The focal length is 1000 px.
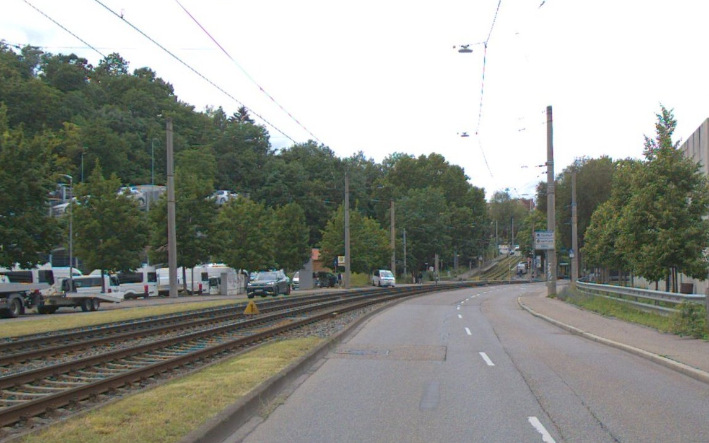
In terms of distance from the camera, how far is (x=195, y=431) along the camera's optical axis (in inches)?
344

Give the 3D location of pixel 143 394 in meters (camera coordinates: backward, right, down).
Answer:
(-11.73, -2.42, 1.91)

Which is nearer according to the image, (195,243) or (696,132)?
(696,132)

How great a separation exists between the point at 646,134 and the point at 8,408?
2903 centimetres

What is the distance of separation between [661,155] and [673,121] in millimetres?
1380

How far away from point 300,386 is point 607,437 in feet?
17.1

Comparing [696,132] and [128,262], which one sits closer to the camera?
[696,132]

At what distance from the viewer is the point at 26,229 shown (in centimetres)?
4936

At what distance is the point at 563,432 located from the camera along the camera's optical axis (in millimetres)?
9796

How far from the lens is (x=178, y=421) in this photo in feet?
31.2

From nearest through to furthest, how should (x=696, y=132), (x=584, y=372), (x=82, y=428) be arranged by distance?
(x=82, y=428)
(x=584, y=372)
(x=696, y=132)

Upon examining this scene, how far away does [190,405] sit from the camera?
412 inches

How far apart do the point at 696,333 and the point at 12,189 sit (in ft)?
115

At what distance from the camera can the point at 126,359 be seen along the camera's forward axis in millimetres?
18281

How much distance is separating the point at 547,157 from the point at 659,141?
79.1 feet

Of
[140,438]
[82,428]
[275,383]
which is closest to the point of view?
[140,438]

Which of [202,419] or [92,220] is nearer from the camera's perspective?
[202,419]

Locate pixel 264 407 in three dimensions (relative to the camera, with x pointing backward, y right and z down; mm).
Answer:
(-11140, -990, 1973)

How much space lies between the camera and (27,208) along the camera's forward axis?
48.1 meters

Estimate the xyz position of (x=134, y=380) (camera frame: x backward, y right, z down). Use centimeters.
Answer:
(-1411, -304, 211)

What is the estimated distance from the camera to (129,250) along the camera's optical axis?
62.2 meters

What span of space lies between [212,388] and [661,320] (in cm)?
1897

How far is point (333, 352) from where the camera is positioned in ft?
62.6
